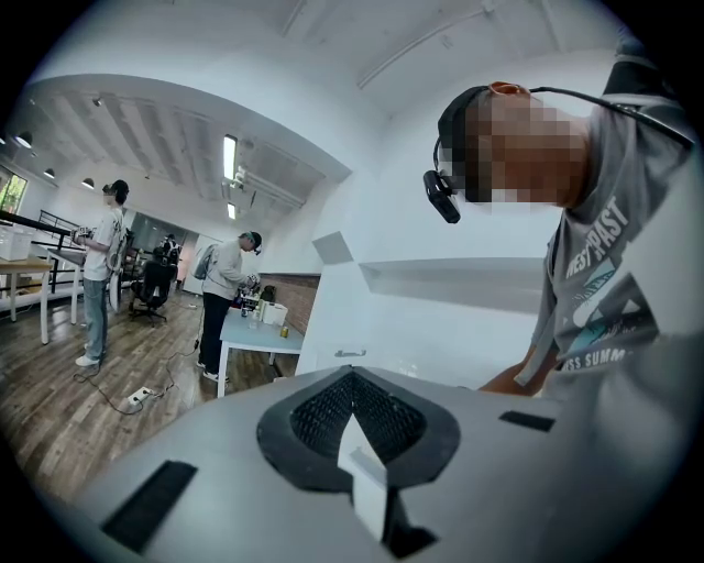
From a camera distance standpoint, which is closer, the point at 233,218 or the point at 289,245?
the point at 289,245

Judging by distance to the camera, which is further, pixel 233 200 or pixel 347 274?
pixel 233 200

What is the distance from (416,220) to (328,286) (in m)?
0.743

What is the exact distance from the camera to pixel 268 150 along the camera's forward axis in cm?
201.1

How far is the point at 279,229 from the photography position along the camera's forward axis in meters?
3.810

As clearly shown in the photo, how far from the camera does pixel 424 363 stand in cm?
70.1

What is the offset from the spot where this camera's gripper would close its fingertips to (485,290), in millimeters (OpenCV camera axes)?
(545, -30, 467)

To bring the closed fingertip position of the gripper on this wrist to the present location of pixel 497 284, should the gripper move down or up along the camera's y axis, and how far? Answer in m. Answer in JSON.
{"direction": "up", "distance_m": 0.057}

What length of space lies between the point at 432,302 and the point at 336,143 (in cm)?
119.9

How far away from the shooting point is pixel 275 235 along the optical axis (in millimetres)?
4027

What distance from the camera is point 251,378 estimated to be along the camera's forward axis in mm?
1626

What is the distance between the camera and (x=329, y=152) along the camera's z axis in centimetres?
92.6

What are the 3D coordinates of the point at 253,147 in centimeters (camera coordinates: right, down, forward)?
(-130.7, -184.1, 165.3)

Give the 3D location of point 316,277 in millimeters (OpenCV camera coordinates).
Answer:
(-418, -89, 1948)

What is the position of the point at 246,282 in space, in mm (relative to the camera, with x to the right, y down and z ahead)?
(-1106, -33, 1594)

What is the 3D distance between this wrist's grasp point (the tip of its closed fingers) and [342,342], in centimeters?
90.0

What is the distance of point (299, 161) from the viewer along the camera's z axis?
2131 millimetres

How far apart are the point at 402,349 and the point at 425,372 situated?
16.7cm

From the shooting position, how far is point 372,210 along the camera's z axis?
1.048 m

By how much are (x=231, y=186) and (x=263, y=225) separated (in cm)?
248.0

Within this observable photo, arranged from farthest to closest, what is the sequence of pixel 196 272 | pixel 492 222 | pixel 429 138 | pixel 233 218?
1. pixel 233 218
2. pixel 196 272
3. pixel 429 138
4. pixel 492 222

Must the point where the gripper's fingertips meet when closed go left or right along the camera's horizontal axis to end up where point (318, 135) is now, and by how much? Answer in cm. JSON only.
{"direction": "left", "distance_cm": 22.5}

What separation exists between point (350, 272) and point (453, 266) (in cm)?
60.0

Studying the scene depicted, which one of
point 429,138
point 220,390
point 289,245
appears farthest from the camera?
point 289,245

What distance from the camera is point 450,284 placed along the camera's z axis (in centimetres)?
70.8

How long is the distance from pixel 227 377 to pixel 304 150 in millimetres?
2305

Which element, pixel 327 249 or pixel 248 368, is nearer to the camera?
pixel 327 249
